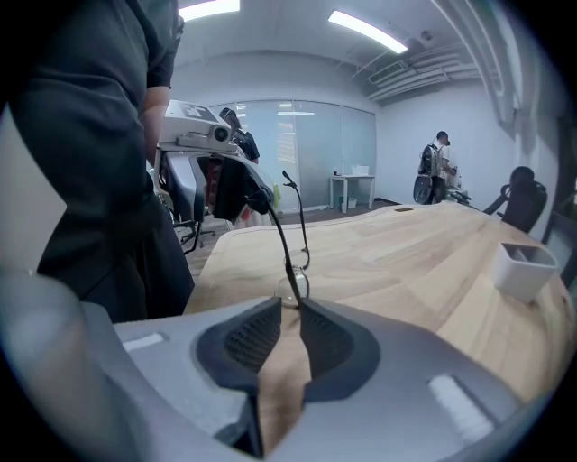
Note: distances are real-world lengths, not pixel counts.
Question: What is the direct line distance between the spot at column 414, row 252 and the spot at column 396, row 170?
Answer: approx. 3.765 meters

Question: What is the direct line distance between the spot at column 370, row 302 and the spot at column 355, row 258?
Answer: approx. 0.099 meters

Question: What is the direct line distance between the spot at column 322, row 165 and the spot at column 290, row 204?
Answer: approx. 1.143 meters

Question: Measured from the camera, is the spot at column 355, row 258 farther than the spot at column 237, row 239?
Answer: no

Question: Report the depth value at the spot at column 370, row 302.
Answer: approx. 0.151 meters

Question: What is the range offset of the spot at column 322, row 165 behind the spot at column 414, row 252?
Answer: approx. 2.631 meters

